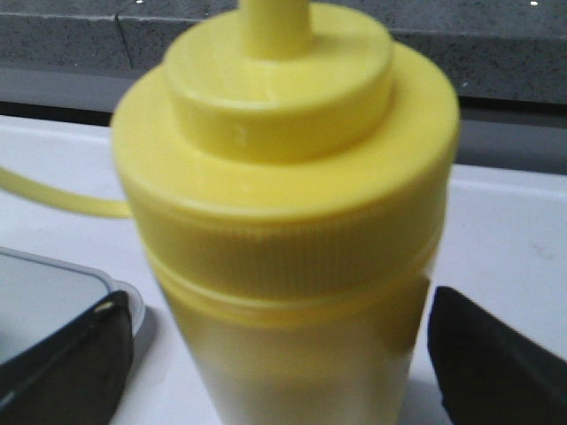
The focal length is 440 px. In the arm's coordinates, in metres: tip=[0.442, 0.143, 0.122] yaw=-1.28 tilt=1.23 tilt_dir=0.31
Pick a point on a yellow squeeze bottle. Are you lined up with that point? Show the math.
Yellow squeeze bottle: at (284, 148)
Spot straight below the gripper: (291, 321)
Gap right in the picture: about 0.004 m
Gap up in the picture: about -0.018 m, ignoring height (the point only appears above the landing spot because of the viewpoint)
Picture right, in the arm's axes = (cos(yaw), sin(yaw)) = (cos(-1.28), sin(-1.28)) = (0.287, -0.958)
Picture up, in the arm's axes = (-sin(yaw), cos(yaw)) = (0.958, 0.287)
Move = gap right * picture right + gap up * picture up = 0.004 * (0.287, -0.958) + (-0.018) * (0.958, 0.287) = (-0.016, -0.009) m
Target = tip + move = (0.442, 0.143) + (-0.016, -0.009) = (0.426, 0.134) m
Length of the move = sqrt((-0.016)^2 + (-0.009)^2) = 0.018 m
Lined up (within 0.02 m)? 0.018 < 0.02, so yes
